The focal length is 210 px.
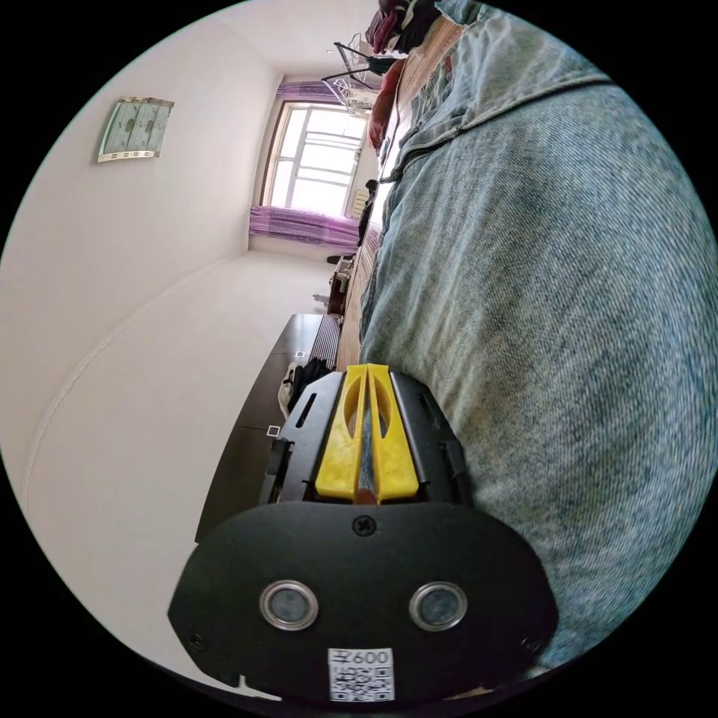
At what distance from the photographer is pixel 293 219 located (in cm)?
540.4

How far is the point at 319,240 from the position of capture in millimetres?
5749

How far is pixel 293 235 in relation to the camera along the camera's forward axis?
567.9 cm

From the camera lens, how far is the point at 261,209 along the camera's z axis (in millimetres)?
5215

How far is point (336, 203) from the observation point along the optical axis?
209.35 inches

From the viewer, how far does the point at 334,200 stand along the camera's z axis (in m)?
5.269
